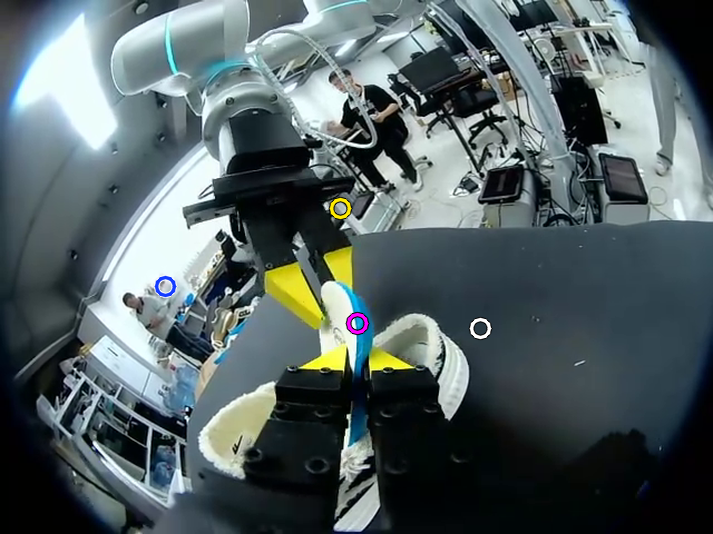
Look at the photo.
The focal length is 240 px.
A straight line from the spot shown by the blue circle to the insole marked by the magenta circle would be four hundred seventy-nine centimetres long.
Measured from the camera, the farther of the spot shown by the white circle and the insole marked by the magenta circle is the spot shown by the white circle.
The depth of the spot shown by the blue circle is three hundred twenty-six centimetres.
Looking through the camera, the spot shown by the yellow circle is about one hundred forty-six centimetres away.
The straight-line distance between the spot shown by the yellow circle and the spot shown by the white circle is one hundred thirty-seven centimetres.
